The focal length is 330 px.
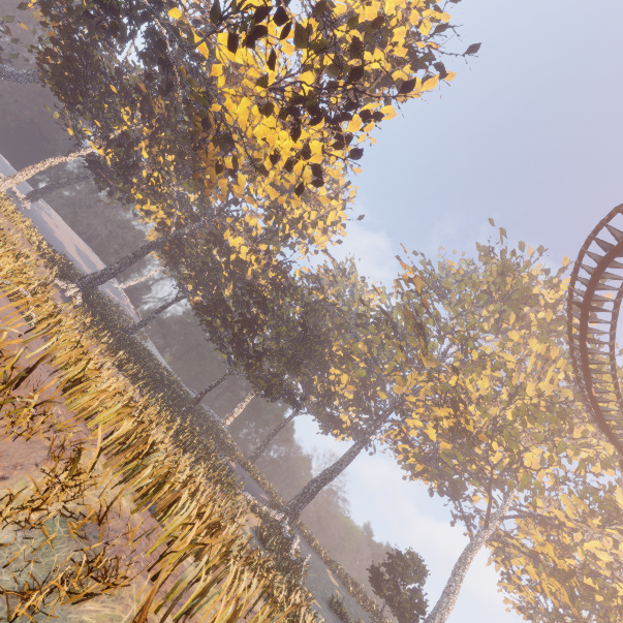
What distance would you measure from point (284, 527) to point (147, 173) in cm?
3556

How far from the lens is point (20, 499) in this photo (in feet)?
18.3

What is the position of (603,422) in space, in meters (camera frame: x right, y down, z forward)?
(19.60, 7.41, 21.62)

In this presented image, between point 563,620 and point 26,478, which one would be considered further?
point 563,620

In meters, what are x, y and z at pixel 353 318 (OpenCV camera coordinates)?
(4.85, 0.84, 37.39)

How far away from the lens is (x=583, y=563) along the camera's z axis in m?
24.2

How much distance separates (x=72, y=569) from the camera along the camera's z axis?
5.09 m

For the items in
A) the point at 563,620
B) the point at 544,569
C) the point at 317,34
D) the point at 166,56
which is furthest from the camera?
the point at 544,569

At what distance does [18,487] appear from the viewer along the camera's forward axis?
5.71 meters

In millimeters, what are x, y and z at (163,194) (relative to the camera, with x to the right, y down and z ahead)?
(-16397, -12976, 37298)

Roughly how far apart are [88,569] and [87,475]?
6.49 feet

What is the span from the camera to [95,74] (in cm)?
3123

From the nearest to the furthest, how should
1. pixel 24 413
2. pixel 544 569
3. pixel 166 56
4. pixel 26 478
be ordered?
pixel 26 478
pixel 24 413
pixel 166 56
pixel 544 569

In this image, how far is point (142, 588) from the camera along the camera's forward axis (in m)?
5.35

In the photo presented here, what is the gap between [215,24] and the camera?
1469 cm

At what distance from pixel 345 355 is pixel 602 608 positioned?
100 ft

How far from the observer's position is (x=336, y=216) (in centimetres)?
4156

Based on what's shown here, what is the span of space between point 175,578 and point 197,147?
24.8m

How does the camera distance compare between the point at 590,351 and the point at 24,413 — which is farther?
the point at 590,351

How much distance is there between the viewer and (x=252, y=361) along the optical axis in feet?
96.4

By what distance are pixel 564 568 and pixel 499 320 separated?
22397mm

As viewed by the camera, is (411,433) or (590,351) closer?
(590,351)

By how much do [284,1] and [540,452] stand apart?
3338 centimetres
